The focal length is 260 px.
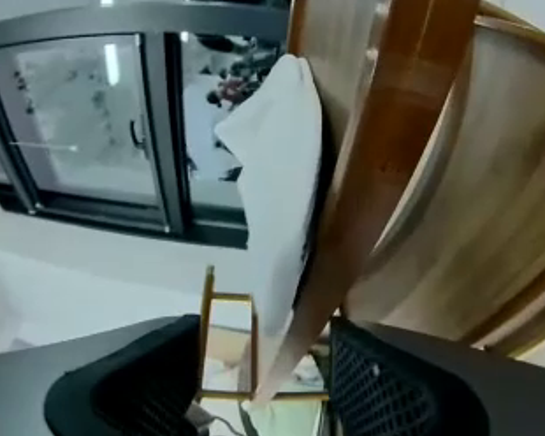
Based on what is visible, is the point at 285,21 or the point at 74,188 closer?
the point at 285,21

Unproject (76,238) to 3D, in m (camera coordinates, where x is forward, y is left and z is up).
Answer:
(1.074, 0.917, -0.114)

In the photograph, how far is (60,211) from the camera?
43.13 inches

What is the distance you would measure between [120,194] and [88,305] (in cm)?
65.9

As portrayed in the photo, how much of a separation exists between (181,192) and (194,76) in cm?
47.0

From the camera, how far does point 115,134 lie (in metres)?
0.86

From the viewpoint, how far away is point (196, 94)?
826 mm

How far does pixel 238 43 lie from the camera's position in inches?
27.26

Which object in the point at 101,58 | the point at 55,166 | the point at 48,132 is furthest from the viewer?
the point at 55,166

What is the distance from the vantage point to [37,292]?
1.22 m

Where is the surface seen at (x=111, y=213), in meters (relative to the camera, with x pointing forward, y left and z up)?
(1.142, 0.764, 0.009)

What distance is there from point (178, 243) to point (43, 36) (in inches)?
37.39

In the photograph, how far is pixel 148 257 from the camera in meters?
1.08

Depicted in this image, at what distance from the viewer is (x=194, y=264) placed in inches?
43.39

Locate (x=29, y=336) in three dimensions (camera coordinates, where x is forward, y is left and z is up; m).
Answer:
(2.160, 2.612, -1.379)

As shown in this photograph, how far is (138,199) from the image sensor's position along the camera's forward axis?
1120 millimetres

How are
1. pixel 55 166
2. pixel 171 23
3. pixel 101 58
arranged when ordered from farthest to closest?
pixel 55 166, pixel 101 58, pixel 171 23

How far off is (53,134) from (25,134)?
16.2 cm

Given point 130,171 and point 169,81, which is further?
point 130,171

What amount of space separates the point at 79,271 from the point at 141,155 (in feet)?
1.89

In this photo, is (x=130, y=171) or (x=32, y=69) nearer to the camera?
(x=32, y=69)

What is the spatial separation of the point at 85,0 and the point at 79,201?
0.92 meters

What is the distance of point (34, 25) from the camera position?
1.630 feet
